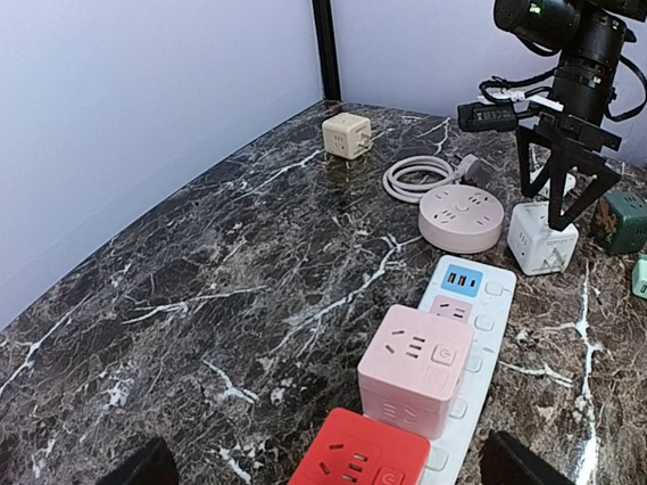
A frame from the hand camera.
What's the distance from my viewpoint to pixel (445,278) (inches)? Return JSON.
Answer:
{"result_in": 13.7}
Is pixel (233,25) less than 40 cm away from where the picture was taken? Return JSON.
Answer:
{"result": false}
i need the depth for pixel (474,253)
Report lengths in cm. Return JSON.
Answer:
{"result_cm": 41.0}
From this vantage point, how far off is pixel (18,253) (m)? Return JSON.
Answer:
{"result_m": 0.431}
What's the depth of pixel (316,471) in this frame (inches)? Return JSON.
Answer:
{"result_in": 6.9}
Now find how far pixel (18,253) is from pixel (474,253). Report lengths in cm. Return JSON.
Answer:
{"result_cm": 59.4}
